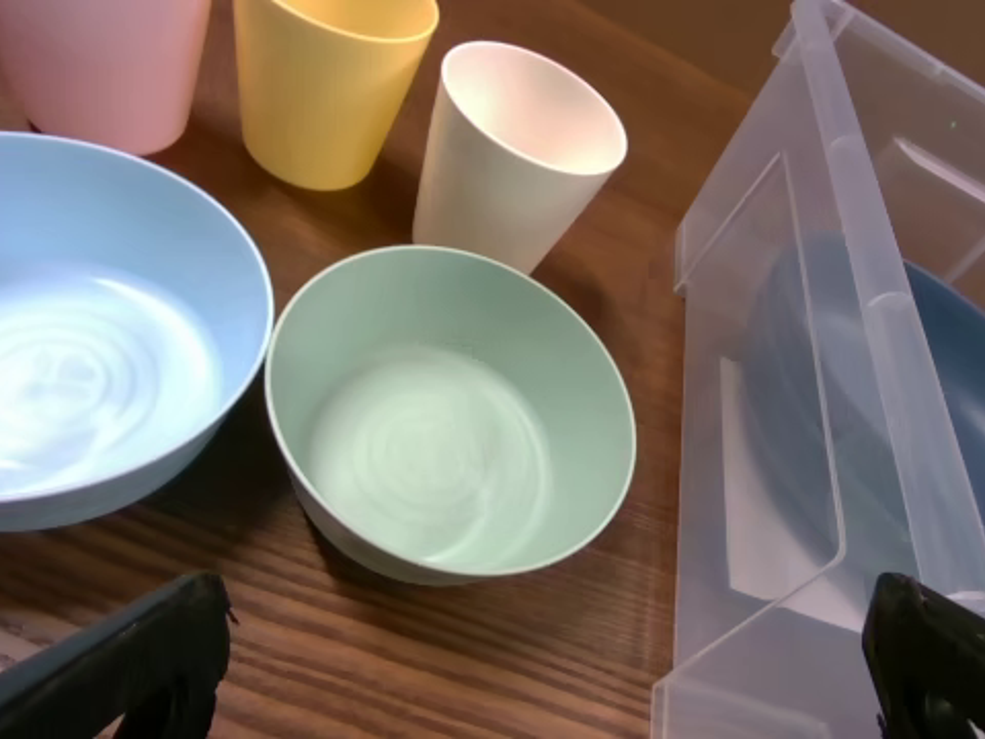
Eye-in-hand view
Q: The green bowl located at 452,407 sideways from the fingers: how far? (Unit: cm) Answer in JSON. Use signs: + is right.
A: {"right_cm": -3.8}
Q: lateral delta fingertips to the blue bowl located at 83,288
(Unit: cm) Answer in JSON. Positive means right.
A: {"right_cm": -15.5}
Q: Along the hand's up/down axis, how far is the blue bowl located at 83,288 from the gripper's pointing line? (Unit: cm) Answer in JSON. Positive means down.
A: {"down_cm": -0.1}
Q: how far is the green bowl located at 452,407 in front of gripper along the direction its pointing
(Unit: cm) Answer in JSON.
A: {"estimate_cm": 15.1}
